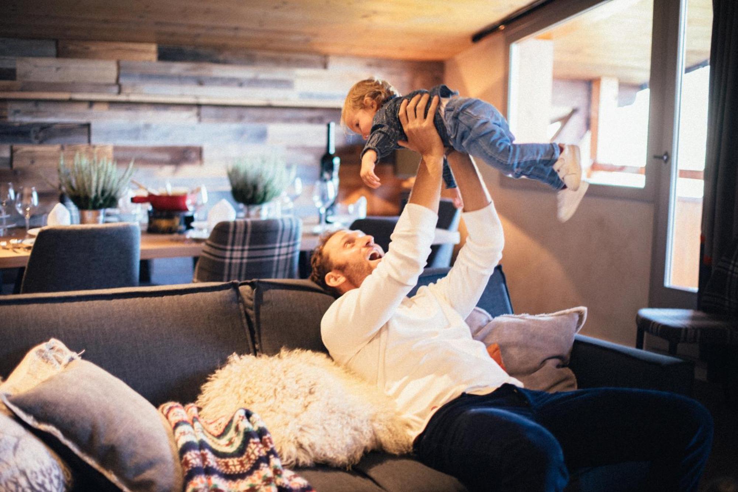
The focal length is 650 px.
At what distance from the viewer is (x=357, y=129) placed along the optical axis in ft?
8.07

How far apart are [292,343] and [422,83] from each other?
14.9ft

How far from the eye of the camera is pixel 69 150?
5016mm

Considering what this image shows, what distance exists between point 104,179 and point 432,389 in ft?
7.26

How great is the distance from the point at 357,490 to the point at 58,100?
176 inches

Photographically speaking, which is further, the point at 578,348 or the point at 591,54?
the point at 591,54

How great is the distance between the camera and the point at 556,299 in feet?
15.0

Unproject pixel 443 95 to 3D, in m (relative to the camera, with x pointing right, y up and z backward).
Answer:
(0.23, 0.47, -2.02)

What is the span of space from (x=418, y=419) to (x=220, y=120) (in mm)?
4218

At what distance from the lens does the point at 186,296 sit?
194 cm

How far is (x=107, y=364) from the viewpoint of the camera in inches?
67.8

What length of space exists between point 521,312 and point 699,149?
6.36 feet

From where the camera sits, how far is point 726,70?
10.1 ft

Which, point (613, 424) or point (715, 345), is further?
point (715, 345)

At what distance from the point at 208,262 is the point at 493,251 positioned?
4.61 feet

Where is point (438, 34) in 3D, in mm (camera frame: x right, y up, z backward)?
(541, 1653, -5117)

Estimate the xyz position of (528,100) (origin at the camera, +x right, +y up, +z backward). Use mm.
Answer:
(1228, 1116, -5023)

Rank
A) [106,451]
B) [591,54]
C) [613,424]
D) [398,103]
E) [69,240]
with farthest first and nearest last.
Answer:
[591,54] > [69,240] > [398,103] > [613,424] > [106,451]

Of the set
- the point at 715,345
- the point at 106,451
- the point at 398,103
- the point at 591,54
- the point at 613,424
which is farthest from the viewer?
the point at 591,54

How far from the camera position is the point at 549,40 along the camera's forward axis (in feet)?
15.9

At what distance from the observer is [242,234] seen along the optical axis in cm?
279

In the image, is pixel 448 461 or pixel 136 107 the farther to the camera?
pixel 136 107

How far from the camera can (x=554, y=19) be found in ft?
14.4
